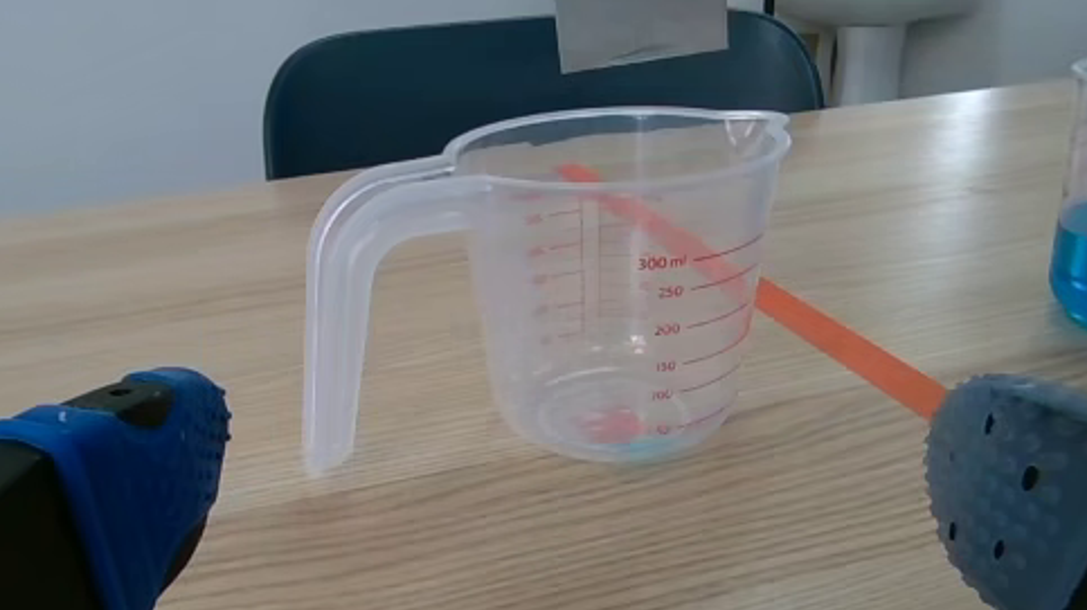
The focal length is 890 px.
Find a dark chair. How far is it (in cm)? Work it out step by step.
Location: (509, 82)
Edge pixels: (264, 112), (802, 42)
Apparent span = sqrt((802 - 264)^2 + (112 - 42)^2) = 543 px
Physical span: about 42.1 cm
Distance = focal length * physical span / apparent span = 890 * 42.1 / 543 = 69.0 cm
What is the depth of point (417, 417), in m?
0.298
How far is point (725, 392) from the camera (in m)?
0.261
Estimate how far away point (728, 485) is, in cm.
25.2
